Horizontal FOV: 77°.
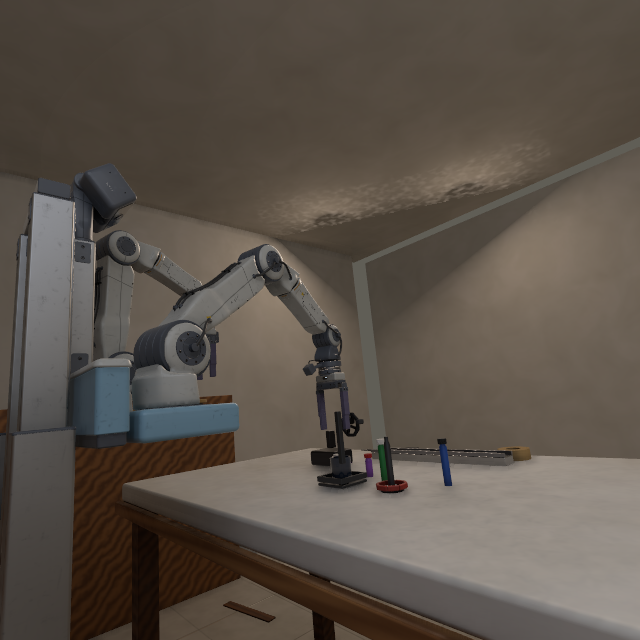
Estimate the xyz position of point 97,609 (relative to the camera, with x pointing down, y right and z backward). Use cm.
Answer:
(146.9, -112.9, -204.1)

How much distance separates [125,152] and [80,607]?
2550mm

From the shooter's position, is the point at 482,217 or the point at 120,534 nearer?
the point at 120,534

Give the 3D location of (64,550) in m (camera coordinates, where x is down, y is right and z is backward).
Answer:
(0.333, -0.369, -0.581)

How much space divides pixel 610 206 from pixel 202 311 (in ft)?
11.644

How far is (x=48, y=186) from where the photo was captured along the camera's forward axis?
0.721 metres

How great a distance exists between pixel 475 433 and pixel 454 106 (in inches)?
111.93

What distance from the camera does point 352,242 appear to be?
4.354 metres

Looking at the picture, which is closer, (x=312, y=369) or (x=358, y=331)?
(x=312, y=369)

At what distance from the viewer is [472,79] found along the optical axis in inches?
87.23

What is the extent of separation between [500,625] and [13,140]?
121.53 inches

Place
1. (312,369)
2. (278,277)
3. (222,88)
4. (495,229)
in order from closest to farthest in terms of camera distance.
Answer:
(278,277) → (312,369) → (222,88) → (495,229)

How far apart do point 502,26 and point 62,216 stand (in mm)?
2147

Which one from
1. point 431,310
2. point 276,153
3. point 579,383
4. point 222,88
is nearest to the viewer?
point 222,88

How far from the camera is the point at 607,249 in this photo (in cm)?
313.5

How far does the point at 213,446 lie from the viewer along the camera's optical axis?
2.620m

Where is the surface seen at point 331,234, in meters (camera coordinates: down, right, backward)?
(-0.870, 0.117, -4.095)

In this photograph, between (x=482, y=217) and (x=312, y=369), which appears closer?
(x=312, y=369)

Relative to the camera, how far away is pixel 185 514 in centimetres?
104.6

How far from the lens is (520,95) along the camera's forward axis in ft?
7.786

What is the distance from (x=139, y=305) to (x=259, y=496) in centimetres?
239.1

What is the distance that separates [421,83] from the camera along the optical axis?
221.0 cm

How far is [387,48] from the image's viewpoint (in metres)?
1.967
